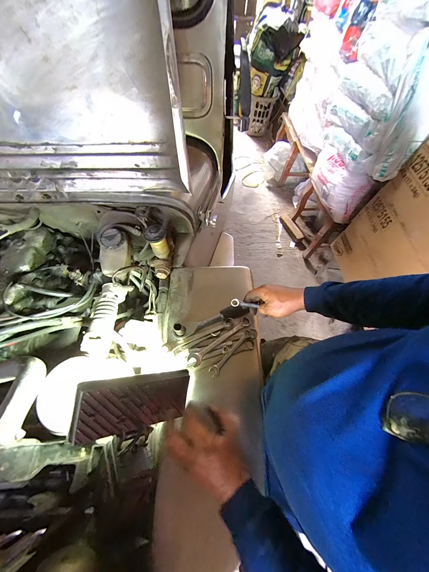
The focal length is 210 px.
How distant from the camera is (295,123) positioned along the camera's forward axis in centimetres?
164.7

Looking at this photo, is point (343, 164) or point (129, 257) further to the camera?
point (343, 164)

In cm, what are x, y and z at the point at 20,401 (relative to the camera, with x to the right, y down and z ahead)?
(-36.5, 21.6, 40.2)

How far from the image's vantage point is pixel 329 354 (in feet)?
0.981

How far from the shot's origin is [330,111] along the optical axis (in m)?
1.264

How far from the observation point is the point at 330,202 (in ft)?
4.066

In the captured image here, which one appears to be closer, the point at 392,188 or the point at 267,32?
the point at 392,188

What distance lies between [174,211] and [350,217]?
3.693ft

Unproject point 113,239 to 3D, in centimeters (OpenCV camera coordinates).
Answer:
(-26.4, -12.2, 56.2)

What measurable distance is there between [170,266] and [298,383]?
47.2 centimetres

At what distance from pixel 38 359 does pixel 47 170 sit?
46.8 centimetres

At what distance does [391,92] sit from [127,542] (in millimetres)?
1638

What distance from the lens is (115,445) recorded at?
0.406 m

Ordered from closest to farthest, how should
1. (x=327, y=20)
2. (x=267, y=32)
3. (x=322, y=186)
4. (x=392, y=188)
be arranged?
(x=392, y=188) < (x=322, y=186) < (x=327, y=20) < (x=267, y=32)

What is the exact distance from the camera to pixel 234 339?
0.573 meters

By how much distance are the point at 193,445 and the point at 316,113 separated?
1.957 meters

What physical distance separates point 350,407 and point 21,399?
546mm

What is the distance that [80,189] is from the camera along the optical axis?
58.5 cm

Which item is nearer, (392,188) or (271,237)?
(392,188)

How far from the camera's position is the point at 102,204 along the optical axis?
24.08 inches

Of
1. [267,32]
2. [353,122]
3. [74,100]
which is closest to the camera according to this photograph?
[74,100]

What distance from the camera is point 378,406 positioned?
0.210m

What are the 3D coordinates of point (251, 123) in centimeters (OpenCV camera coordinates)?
(40.8, -178.4, 234.9)
